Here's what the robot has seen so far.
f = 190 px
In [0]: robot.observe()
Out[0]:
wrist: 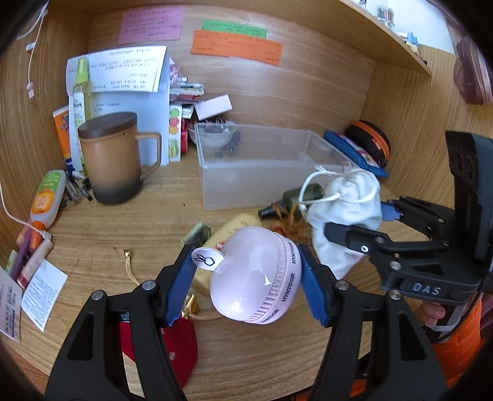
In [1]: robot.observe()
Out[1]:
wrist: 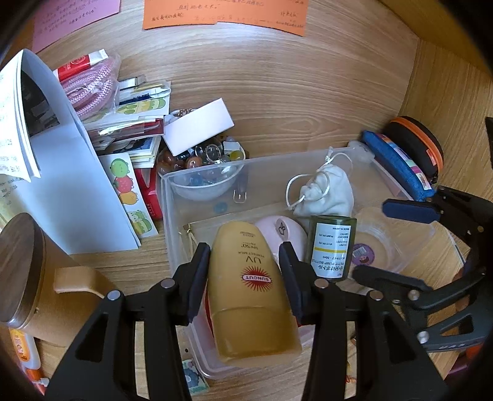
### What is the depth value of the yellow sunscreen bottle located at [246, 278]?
Around 9.0 centimetres

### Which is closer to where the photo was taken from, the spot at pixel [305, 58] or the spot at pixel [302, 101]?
The spot at pixel [305, 58]

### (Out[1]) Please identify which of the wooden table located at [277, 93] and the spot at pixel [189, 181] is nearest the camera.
The spot at pixel [189, 181]

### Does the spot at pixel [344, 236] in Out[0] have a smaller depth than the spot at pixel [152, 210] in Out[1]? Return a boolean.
True

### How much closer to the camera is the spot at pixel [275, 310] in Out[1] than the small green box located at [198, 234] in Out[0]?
10.9 centimetres

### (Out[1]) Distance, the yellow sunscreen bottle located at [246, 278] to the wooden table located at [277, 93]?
Around 24.9 centimetres

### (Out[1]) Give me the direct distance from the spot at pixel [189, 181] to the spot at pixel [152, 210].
Around 5.3 centimetres

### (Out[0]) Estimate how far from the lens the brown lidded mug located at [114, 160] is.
Around 18.7 centimetres

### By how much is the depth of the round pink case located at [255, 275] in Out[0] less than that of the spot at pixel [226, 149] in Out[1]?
13.6 centimetres

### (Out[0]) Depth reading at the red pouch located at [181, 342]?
Around 10.6 centimetres

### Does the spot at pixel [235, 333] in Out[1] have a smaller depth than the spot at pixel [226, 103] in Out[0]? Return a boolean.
True

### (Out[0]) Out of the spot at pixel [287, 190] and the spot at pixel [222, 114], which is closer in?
The spot at pixel [287, 190]

